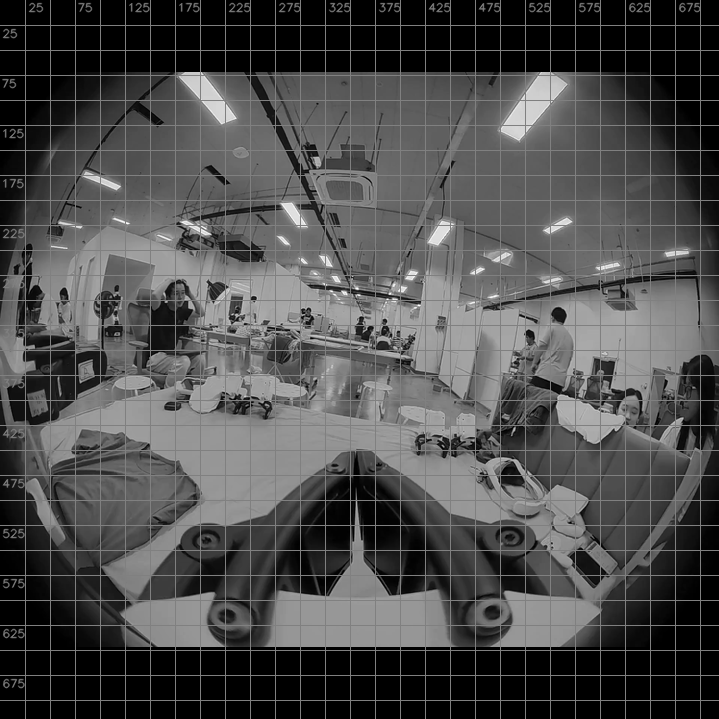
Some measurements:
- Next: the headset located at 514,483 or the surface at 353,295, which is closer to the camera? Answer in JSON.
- {"estimate": "headset located at 514,483"}
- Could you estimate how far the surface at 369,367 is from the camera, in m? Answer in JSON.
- {"estimate_m": 6.17}
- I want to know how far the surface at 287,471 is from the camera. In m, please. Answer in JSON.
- {"estimate_m": 0.60}
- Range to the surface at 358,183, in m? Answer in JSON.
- {"estimate_m": 2.51}
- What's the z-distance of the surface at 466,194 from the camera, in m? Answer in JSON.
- {"estimate_m": 3.95}
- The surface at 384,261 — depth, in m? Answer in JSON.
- {"estimate_m": 7.60}
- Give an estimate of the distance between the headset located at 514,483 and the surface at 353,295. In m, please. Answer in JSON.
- {"estimate_m": 7.39}
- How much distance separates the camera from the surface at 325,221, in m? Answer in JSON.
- {"estimate_m": 4.98}
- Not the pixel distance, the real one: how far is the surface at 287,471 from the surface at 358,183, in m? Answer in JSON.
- {"estimate_m": 3.60}
